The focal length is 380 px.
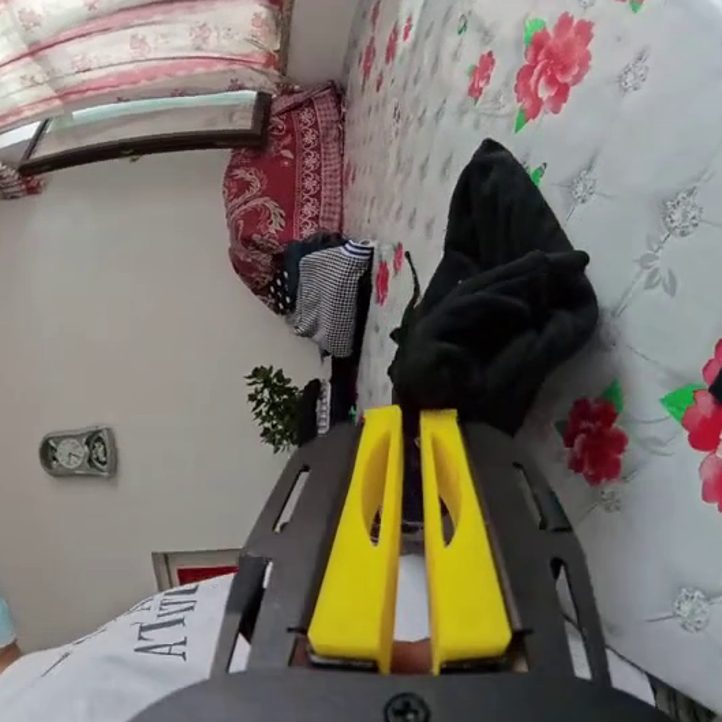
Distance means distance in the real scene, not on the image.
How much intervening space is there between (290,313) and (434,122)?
1455 mm

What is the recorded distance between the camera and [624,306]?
0.771ft

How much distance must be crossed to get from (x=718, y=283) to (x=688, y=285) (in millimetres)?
22

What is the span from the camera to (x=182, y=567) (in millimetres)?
1844

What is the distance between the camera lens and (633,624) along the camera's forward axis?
18.4cm

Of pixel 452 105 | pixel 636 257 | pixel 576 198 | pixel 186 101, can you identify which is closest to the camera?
pixel 636 257

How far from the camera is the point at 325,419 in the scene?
4.190 feet

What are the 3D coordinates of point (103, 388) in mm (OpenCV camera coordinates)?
(-1370, 102, 1780)

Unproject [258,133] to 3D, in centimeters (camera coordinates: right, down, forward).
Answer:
(-47.9, -106.3, 160.2)

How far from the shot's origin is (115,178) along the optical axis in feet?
5.773

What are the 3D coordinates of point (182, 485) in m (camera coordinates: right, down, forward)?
(-0.973, 0.637, 1.864)

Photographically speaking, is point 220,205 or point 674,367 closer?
point 674,367

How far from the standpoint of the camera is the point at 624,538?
0.213 m

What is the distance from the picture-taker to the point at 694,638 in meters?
0.134

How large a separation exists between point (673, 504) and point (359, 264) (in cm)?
96.2

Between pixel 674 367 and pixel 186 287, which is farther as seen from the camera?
pixel 186 287

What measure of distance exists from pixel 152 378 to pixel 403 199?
1.643m

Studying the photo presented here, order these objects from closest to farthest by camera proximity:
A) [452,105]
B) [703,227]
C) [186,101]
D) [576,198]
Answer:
[703,227]
[576,198]
[452,105]
[186,101]

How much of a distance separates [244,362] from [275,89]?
1.399m

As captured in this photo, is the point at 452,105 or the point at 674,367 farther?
the point at 452,105

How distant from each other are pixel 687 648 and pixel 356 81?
1809 millimetres

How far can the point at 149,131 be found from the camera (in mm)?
1519

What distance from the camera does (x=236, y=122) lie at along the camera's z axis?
1.610 metres
